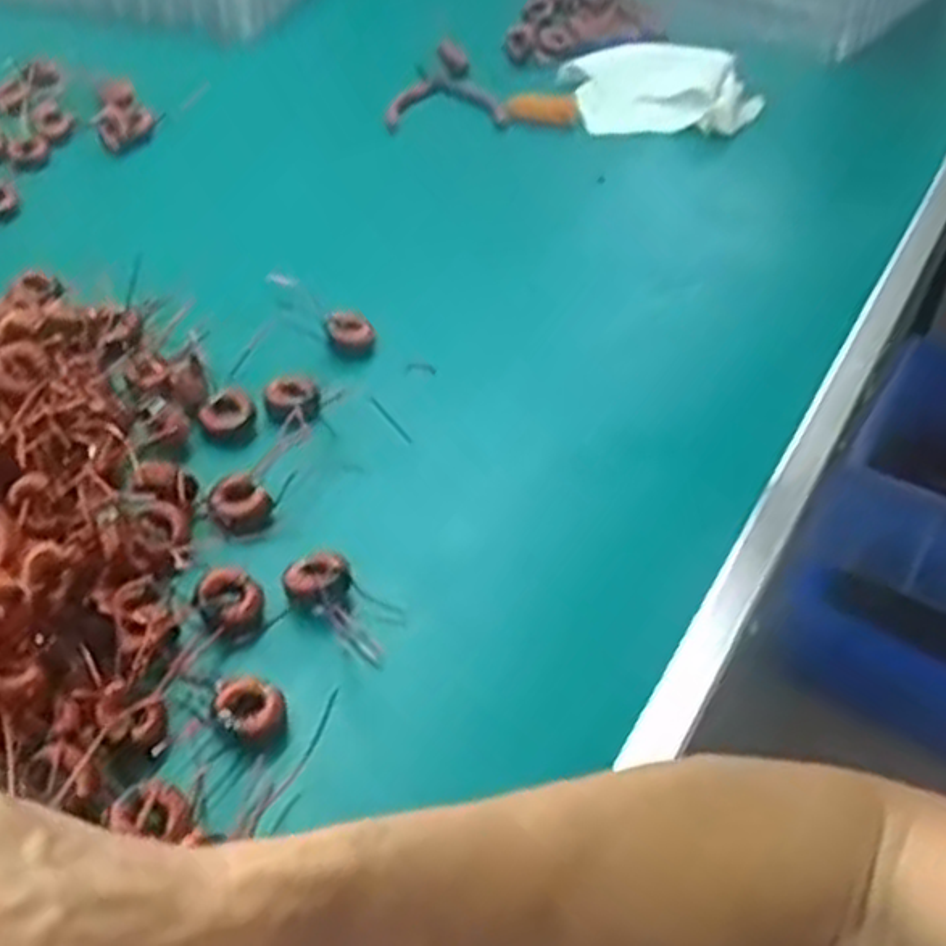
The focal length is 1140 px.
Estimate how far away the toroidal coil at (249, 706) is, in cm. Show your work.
Endpoints: (211, 709), (287, 709)
True span: about 2.8 cm
Span in the image = 287 - 211 = 76 px
Distance from the camera = focal length * true span / span in the image = 1140 * 2.8 / 76 = 42.0 cm
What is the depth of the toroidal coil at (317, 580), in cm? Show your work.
Endpoints: (281, 580), (353, 580)
True span: about 3.0 cm
Span in the image = 353 - 281 = 72 px
Distance from the camera = focal length * true span / span in the image = 1140 * 3.0 / 72 = 47.5 cm
